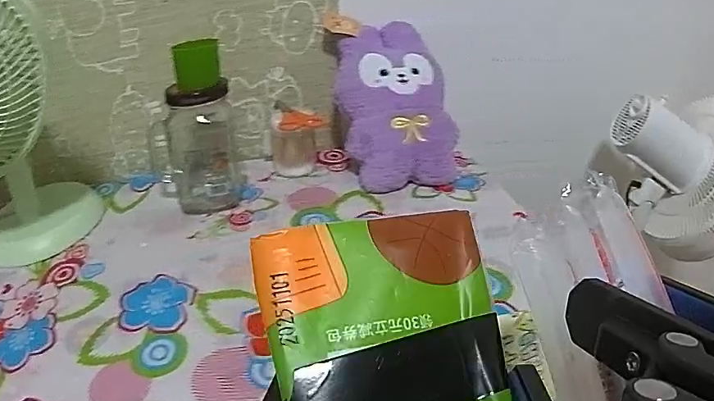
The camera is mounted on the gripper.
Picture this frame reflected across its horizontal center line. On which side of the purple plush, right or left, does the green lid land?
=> left
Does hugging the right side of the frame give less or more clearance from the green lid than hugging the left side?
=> more
